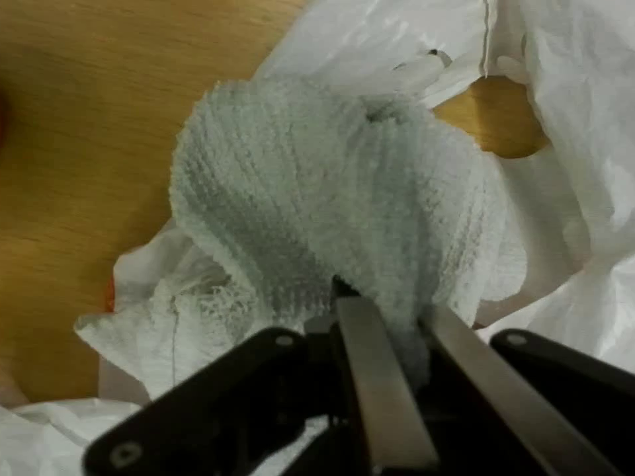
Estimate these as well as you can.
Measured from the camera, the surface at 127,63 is 23.2 centimeters away.
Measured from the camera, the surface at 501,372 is 10.3 centimeters away.
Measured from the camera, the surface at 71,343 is 24.9 centimeters away.
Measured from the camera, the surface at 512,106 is 26.5 centimeters away.
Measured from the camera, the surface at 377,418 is 8.5 centimeters away.
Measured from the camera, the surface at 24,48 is 22.4 centimeters away.
